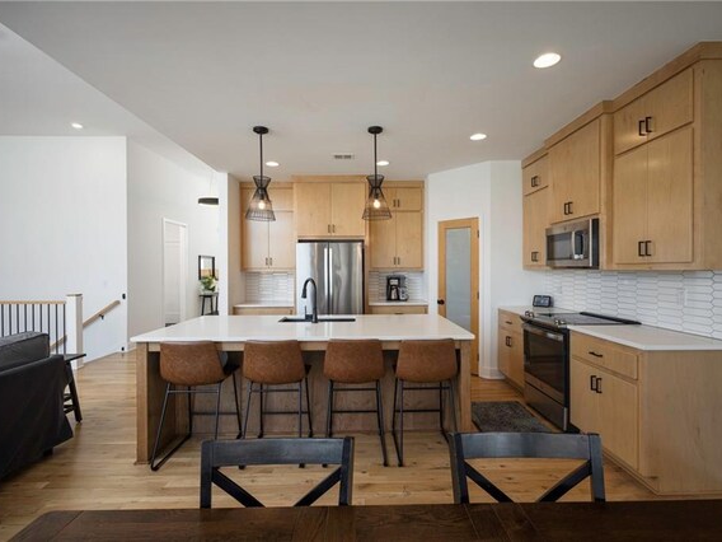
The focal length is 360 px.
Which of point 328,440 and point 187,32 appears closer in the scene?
point 328,440

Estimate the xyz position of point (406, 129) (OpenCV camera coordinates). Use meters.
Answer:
(0.41, -1.28, 3.27)

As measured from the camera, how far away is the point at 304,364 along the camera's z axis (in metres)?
2.57

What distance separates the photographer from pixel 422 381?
8.08 feet

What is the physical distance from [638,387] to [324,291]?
11.0 feet

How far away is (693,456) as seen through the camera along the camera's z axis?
6.74 ft

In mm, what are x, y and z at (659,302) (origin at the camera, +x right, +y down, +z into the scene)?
(2267, 238, 2709)

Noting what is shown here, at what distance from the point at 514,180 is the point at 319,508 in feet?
14.0

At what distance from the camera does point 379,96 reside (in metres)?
2.62

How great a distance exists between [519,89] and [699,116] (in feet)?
3.41

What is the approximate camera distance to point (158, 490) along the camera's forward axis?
2.26 m

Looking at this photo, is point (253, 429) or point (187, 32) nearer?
point (187, 32)

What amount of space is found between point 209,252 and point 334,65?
7.43 metres

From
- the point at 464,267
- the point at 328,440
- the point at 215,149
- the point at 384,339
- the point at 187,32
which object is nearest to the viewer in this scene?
the point at 328,440

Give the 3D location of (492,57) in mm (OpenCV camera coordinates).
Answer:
(778, -1257, 2126)

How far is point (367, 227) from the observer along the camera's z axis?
16.5 ft

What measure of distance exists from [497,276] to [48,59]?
5018 millimetres

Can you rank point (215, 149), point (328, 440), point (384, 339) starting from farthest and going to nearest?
point (215, 149) > point (384, 339) > point (328, 440)

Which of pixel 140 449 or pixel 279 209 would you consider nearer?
pixel 140 449

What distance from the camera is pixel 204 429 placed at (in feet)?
9.77

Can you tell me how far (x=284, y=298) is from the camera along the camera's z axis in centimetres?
555

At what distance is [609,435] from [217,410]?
104 inches

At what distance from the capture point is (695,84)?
205 centimetres
